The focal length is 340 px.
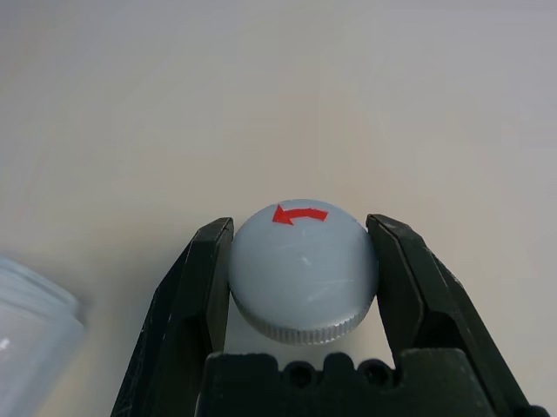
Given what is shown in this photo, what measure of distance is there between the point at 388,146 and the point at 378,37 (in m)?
0.139

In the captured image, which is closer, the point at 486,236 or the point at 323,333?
the point at 323,333

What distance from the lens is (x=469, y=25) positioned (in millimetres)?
285

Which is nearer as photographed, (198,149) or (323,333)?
(323,333)

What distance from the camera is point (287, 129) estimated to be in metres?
0.222

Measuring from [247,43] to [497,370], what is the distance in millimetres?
306

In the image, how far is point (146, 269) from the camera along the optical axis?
165 millimetres

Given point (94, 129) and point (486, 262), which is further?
point (94, 129)

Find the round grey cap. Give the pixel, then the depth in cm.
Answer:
(302,269), 10.3 cm

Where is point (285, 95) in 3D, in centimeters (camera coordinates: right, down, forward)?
(0.9, -8.1, 24.7)

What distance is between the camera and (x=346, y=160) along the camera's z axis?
0.199 metres

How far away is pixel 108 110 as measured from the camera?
0.854ft

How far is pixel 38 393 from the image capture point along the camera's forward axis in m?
0.134

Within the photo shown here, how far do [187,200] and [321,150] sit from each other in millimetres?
84

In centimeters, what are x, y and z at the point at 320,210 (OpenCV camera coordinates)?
(1.7, 0.1, 12.0)

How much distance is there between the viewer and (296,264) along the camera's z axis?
0.104 meters

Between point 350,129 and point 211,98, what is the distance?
0.107m

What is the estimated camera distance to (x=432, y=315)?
0.255 feet
